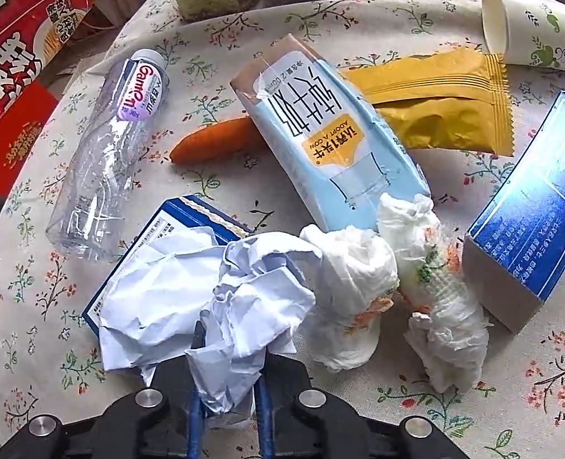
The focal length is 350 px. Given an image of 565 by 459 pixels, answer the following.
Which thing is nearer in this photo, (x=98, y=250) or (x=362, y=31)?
(x=98, y=250)

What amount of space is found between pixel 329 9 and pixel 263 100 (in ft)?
0.477

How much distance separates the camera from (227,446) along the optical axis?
14.9 cm

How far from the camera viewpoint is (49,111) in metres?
0.602

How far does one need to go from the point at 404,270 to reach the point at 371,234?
0.022m

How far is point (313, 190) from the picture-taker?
155 mm

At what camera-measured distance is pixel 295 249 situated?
0.103 meters

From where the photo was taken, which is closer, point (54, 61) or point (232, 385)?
point (232, 385)

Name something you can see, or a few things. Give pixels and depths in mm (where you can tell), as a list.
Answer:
- orange carrot (212,146): 213 mm
- clear plastic bottle (112,151)
- paper cup (535,31)
- dark blue carton (549,207)
- flat blue-and-white box (176,223)
- crumpled white paper ball (215,307): 99 mm

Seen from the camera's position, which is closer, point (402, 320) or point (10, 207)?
point (402, 320)

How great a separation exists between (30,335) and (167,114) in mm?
211

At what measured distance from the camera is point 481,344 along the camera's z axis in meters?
0.116

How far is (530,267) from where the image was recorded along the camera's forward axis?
0.099 m

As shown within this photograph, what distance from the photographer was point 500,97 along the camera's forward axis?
0.465 feet

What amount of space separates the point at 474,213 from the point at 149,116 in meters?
0.226

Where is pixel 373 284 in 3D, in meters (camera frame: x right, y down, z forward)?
(0.030, 0.018, 0.110)

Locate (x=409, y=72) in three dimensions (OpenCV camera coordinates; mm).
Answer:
(73, -87, 170)

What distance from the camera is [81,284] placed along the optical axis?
21.4 cm
